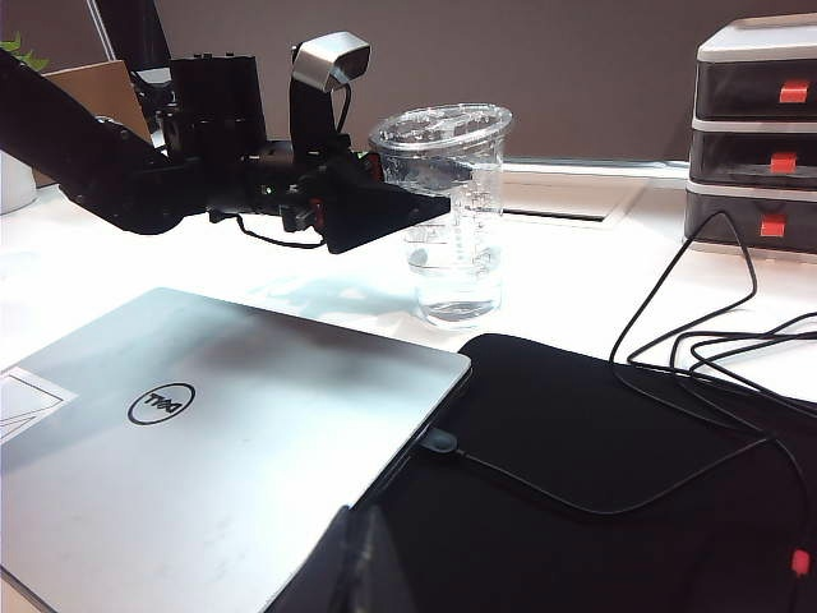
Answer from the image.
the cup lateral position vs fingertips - 2.8 centimetres to the right
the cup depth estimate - 38.7 centimetres
